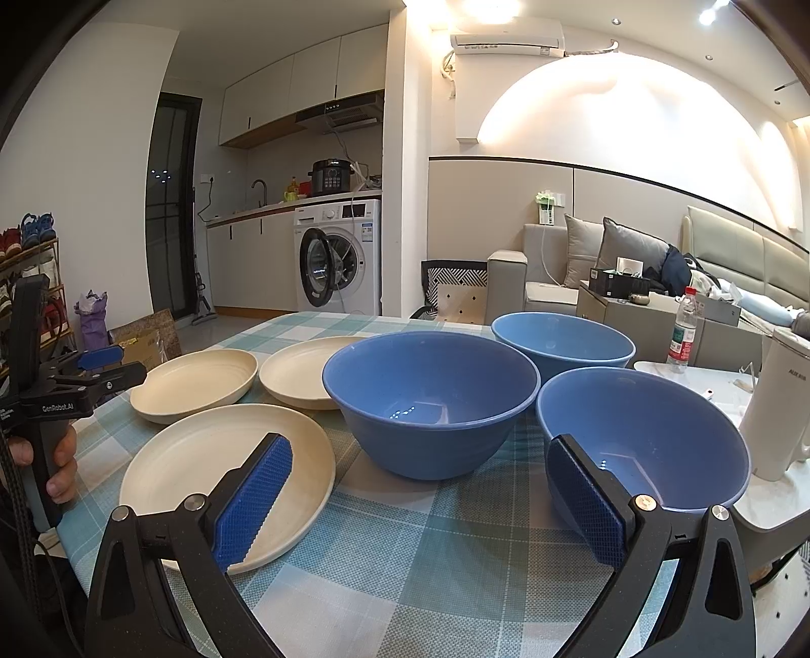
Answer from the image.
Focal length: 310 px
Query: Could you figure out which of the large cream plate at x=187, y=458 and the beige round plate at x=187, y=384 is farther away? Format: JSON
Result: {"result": "beige round plate"}
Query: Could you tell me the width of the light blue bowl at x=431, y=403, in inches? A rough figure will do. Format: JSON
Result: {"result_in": 5}
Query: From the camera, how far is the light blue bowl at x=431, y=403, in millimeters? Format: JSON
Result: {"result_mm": 304}
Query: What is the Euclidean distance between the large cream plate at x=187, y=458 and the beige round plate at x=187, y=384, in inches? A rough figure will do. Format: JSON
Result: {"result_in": 8}
